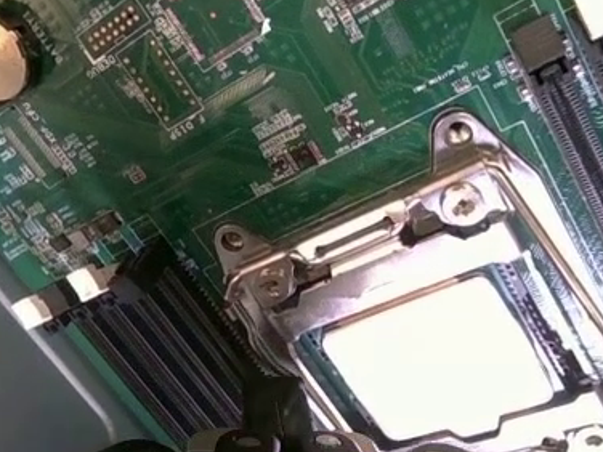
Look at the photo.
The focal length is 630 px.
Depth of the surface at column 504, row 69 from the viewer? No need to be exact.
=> 0.12 metres
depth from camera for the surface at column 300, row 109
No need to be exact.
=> 0.13 metres
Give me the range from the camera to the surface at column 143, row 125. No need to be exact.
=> 0.14 metres
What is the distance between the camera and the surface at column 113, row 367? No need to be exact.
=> 0.17 metres
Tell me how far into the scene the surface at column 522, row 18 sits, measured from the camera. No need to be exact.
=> 0.12 metres
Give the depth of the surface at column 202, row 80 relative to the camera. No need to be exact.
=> 0.13 metres
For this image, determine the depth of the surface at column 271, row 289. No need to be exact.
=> 0.15 metres
